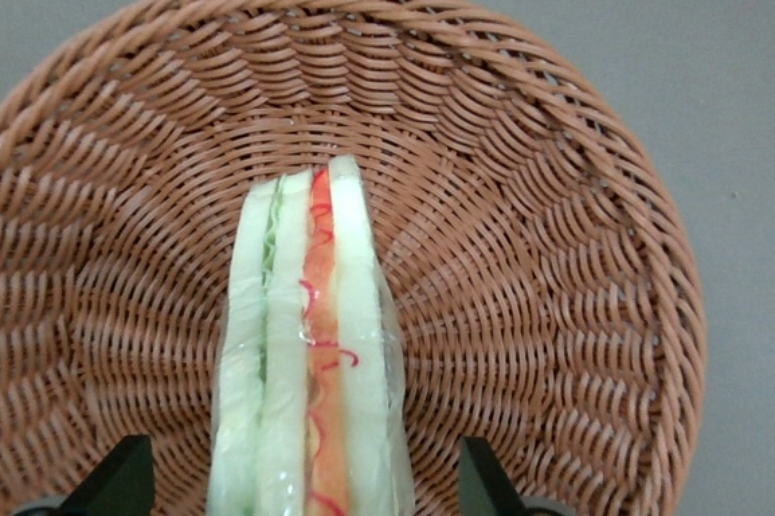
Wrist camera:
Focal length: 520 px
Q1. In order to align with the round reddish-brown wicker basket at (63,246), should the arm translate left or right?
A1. left

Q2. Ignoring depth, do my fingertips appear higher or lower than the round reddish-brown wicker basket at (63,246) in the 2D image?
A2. Lower.

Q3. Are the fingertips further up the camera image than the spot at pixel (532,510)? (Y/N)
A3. Y.

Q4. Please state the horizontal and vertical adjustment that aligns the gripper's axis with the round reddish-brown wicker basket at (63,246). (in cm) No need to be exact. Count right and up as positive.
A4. (-11, 6)

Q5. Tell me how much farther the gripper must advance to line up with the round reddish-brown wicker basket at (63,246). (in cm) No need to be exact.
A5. 7

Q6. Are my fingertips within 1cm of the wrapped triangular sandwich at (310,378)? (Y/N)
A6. N.

